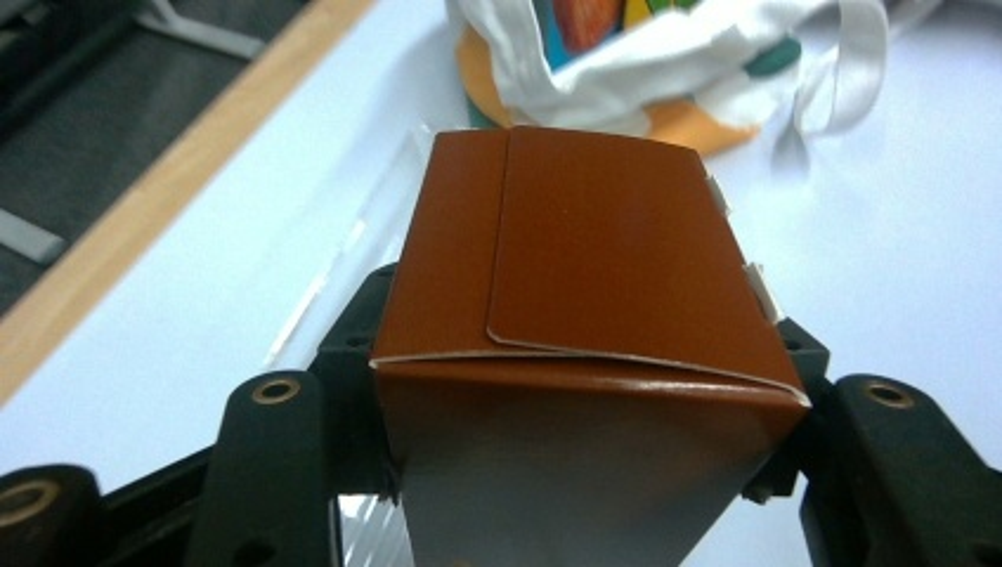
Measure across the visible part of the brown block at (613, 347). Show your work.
True size ≈ 5.5 cm
Endpoints: (376, 347), (781, 347)
Size in the image = 781 - 376 = 405 px
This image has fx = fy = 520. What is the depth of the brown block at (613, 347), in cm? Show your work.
Distance from the camera = focal length * true size / size in the image = 520 * 5.5 / 405 = 7.1 cm
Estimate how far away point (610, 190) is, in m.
0.095
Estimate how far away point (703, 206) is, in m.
0.094
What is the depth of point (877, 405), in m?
0.068
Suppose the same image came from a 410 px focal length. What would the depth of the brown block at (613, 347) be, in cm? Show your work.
Distance from the camera = focal length * true size / size in the image = 410 * 5.5 / 405 = 5.6 cm
